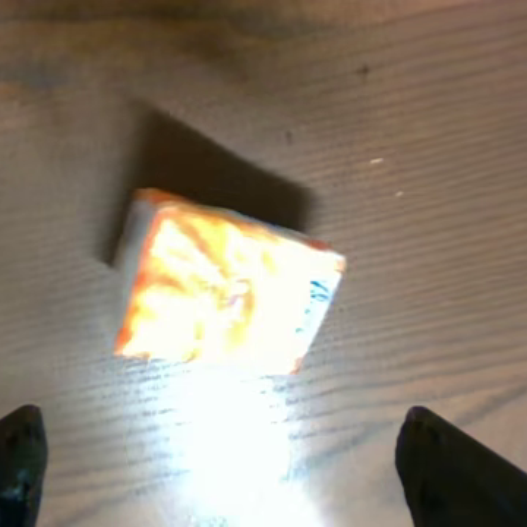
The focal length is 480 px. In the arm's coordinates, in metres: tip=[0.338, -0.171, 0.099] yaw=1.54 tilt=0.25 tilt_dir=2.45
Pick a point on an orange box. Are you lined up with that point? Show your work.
Orange box: at (232, 280)
Spot straight below the gripper: (184, 305)
Error right in the picture ≈ 0.016 m
Error up in the picture ≈ 0.008 m
Picture right, in the arm's axes = (cos(yaw), sin(yaw)) = (cos(1.54), sin(1.54)) = (0.031, 1.000)
Picture up, in the arm's axes = (-sin(yaw), cos(yaw)) = (-1.000, 0.031)
Move = error right × picture right + error up × picture up = 0.016 × (0.031, 1.000) + 0.008 × (-1.000, 0.031) = (-0.008, 0.016) m
Goal = tip + move = (0.338, -0.171) + (-0.008, 0.016) = (0.330, -0.155) m
Length of the move = √((-0.008)² + 0.016²) = 0.018 m
Lined up (within 0.02 m)? 0.018 < 0.02, so yes
